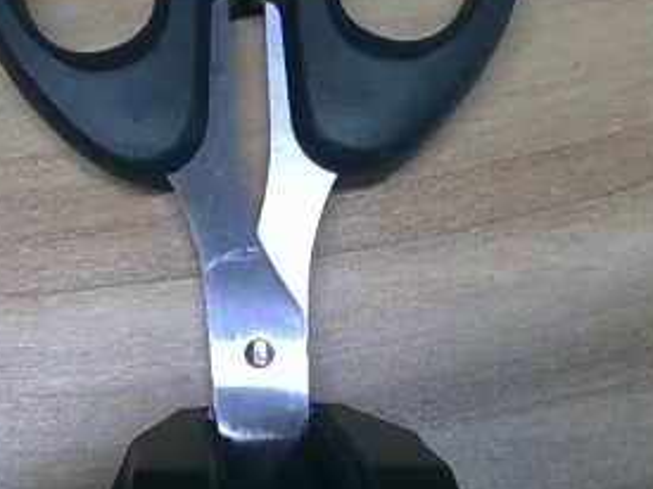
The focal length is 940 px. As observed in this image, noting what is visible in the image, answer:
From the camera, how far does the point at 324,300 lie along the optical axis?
111 millimetres

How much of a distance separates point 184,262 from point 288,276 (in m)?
0.01

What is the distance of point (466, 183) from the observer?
0.12m

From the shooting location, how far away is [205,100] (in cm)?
11.0

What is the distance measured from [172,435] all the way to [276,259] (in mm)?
28

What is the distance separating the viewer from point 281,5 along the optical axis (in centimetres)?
11.6

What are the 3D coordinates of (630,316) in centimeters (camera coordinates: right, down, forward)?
(3.5, 0.9, 11.6)

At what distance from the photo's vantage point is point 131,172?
4.27 inches

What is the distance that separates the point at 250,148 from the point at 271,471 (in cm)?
3.9

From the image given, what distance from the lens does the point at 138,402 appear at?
0.348 feet

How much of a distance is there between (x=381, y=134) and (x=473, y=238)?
0.02m

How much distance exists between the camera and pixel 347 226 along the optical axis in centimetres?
11.4

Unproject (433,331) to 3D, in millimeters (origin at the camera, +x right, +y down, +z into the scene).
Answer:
(12, 10, 112)

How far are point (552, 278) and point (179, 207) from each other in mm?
45

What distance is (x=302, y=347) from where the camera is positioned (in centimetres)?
10.5

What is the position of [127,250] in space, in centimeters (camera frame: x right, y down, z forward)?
(-2.4, 0.1, 11.1)

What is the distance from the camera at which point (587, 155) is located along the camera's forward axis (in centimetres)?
12.1
